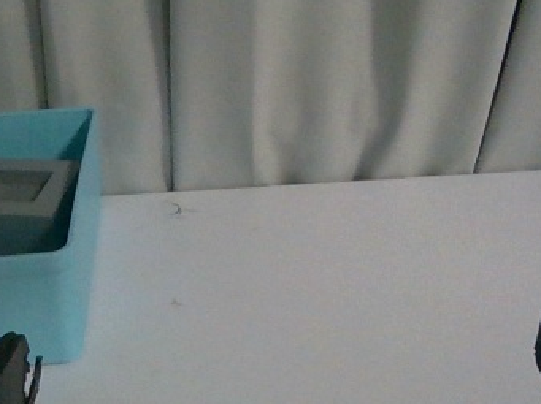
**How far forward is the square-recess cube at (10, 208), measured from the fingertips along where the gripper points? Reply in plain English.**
Measured along the approach axis, the fingertips are short of the square-recess cube at (10, 208) by 334 mm.

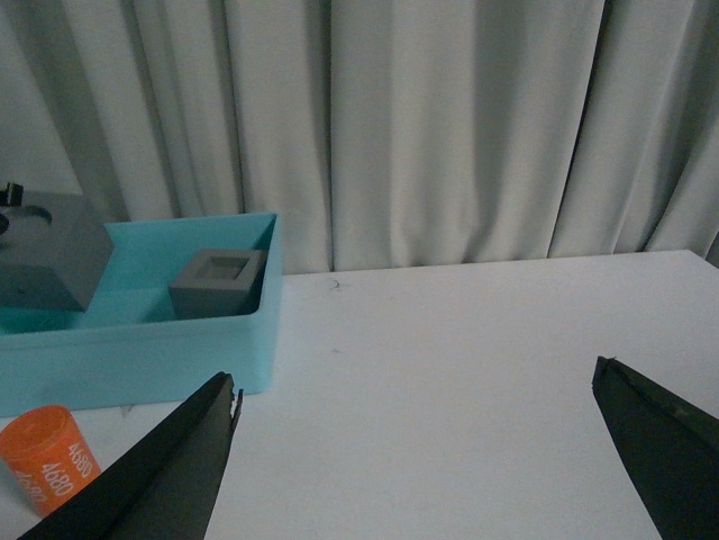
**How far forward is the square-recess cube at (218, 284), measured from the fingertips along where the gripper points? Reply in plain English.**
Measured along the approach axis, the fingertips are short of the square-recess cube at (218, 284) by 332 mm.

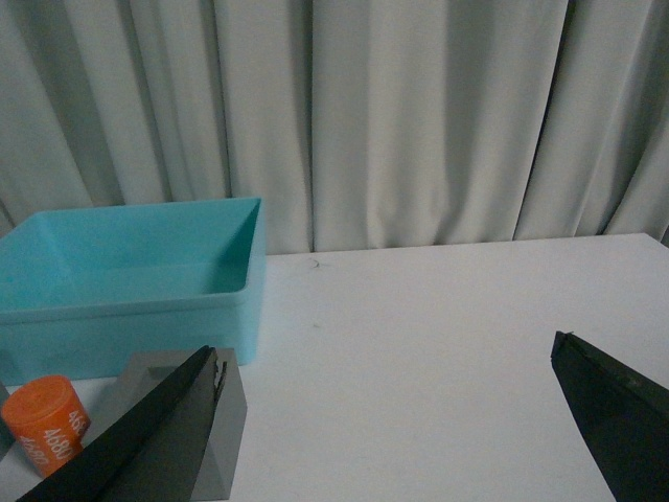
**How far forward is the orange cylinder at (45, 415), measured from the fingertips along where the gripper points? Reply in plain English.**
Measured along the approach axis, the fingertips are short of the orange cylinder at (45, 415) by 133 mm.

